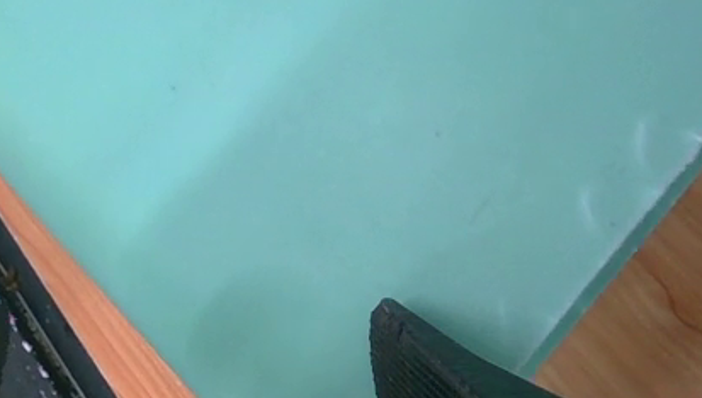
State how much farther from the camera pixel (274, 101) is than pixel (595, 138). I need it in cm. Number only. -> 3.0
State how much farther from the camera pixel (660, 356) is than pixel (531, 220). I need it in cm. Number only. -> 18.2
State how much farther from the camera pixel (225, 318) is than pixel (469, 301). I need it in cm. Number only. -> 2.9
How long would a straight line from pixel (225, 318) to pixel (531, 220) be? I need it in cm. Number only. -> 7.5
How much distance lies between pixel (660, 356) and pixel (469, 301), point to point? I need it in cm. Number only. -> 21.0
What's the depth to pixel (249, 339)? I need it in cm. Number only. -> 17.2
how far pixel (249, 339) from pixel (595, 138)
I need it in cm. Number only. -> 8.7
